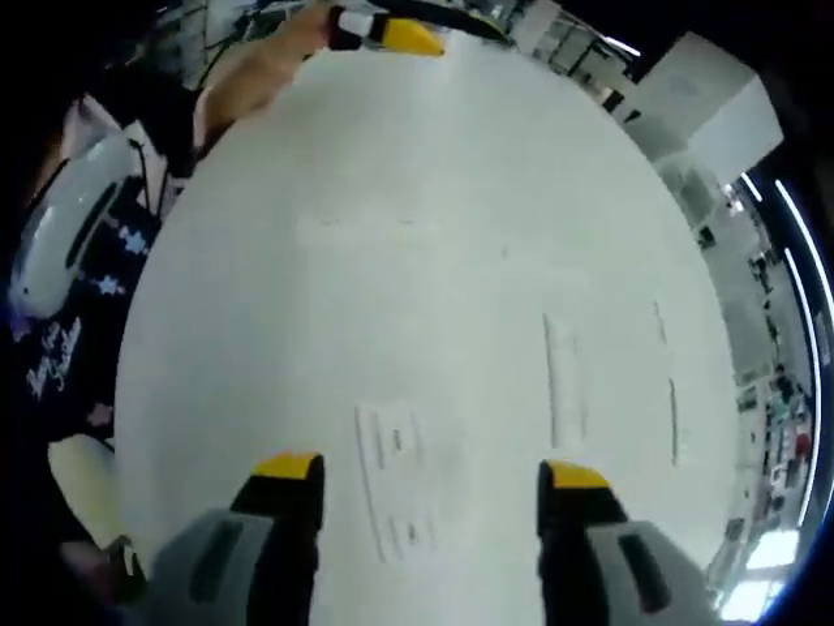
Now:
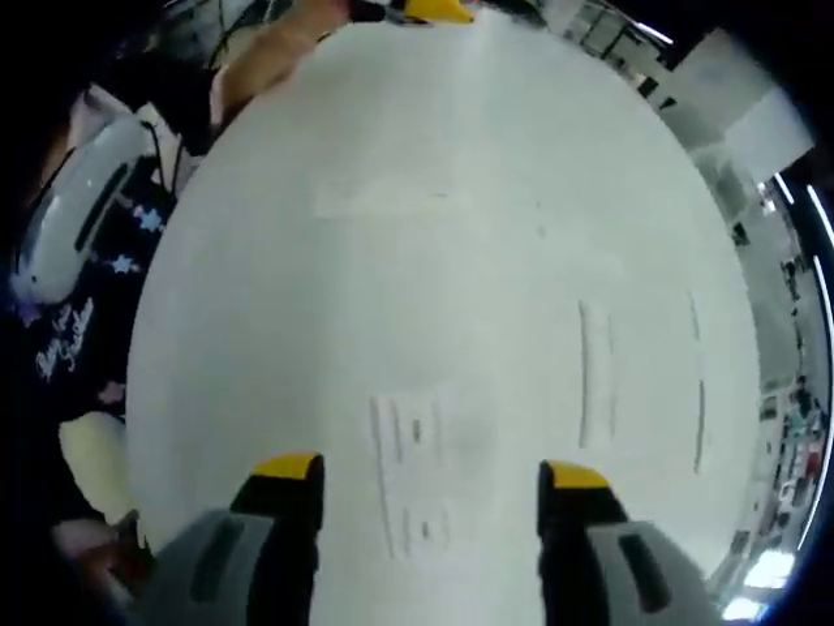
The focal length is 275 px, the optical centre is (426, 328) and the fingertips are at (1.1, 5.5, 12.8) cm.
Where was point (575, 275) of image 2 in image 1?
[539, 292]
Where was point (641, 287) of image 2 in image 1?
[605, 299]
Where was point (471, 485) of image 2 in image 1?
[450, 490]
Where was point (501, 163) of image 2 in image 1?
[467, 189]
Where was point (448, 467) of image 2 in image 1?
[428, 473]
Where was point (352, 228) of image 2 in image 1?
[328, 256]
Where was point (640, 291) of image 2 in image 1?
[604, 303]
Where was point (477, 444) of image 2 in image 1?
[454, 450]
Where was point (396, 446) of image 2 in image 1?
[379, 454]
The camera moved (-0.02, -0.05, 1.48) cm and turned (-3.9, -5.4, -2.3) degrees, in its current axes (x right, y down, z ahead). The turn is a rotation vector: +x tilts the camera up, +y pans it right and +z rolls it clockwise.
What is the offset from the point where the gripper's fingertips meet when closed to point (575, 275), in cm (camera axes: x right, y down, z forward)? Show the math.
In image 1: (539, 292)
Lens distortion: too large to triangulate
Estimated depth: about 18.2 cm
Right of the camera: about 11.1 cm
Down from the camera: about -3.9 cm
From the fingertips = (right, down, depth) - fingertips = (11.1, -3.9, 18.2) - (1.1, 5.5, 12.8) = (10.0, -9.4, 5.4) cm
Is that point where the fingertips would close? no
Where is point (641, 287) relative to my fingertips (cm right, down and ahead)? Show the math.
In image 1: (605, 299)
Lens distortion: too large to triangulate
Estimated depth: about 20.0 cm
Right of the camera: about 20.4 cm
Down from the camera: about -3.9 cm
From the fingertips = (right, down, depth) - fingertips = (20.4, -3.9, 20.0) - (1.1, 5.5, 12.8) = (19.3, -9.4, 7.2) cm
Is that point where the fingertips would close? no
